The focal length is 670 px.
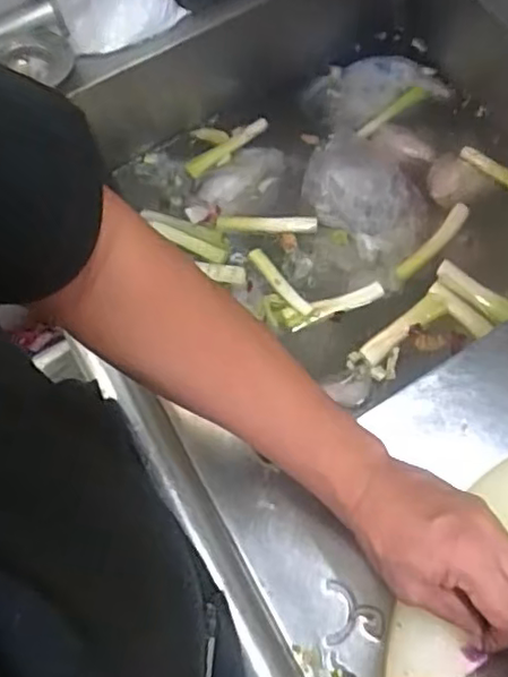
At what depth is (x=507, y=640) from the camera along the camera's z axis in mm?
409

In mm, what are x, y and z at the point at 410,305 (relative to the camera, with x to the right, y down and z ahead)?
(187, -41, 789)

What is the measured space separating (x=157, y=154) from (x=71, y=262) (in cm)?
57.7

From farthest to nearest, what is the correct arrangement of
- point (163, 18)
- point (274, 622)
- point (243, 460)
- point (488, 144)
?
point (488, 144)
point (163, 18)
point (243, 460)
point (274, 622)

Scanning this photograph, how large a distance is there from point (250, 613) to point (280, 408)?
0.21m

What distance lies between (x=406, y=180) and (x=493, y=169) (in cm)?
11.5

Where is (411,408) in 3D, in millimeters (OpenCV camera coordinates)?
(143, 61, 606)

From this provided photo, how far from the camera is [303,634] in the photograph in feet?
1.83

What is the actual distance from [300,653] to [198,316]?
30.3 cm

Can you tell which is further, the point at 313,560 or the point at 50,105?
the point at 313,560

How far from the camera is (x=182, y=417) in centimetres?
61.4

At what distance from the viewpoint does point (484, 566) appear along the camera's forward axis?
403mm

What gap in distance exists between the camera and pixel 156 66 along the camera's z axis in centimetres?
77.5

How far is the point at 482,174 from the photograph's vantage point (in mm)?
835

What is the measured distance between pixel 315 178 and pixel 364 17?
0.820 feet

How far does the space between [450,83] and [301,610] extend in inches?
28.13

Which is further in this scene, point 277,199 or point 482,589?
point 277,199

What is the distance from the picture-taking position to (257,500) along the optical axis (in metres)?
0.60

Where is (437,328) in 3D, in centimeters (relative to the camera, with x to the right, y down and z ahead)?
(21.7, -1.2, 78.0)

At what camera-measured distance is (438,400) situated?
23.74 inches

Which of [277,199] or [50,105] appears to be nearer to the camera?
[50,105]

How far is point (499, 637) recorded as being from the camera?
409mm

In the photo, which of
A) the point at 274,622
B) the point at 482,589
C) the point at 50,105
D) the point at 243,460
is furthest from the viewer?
the point at 243,460
